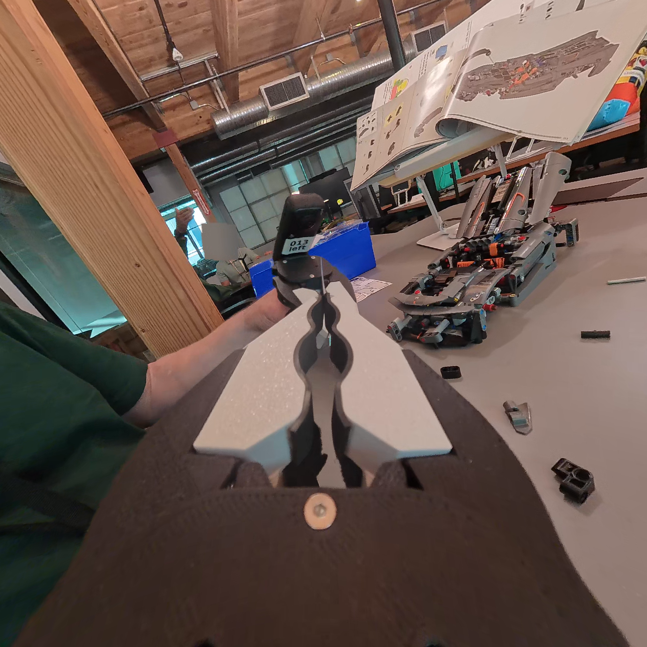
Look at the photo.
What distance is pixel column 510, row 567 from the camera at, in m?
0.043
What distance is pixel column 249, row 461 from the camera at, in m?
0.062
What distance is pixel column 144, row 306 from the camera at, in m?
0.687
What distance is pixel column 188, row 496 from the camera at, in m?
0.055
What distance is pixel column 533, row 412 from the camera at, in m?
0.178
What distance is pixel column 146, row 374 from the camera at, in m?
0.421
